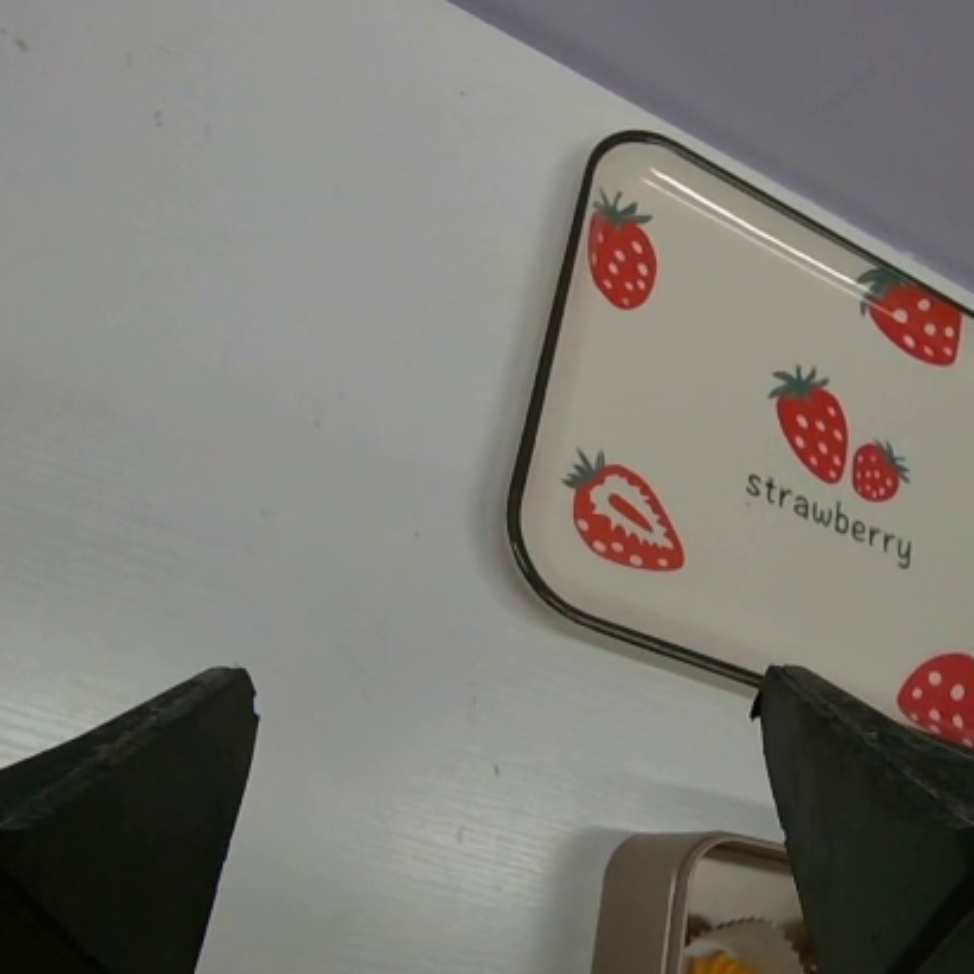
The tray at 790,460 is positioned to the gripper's right.
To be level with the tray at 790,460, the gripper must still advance 0.26m.
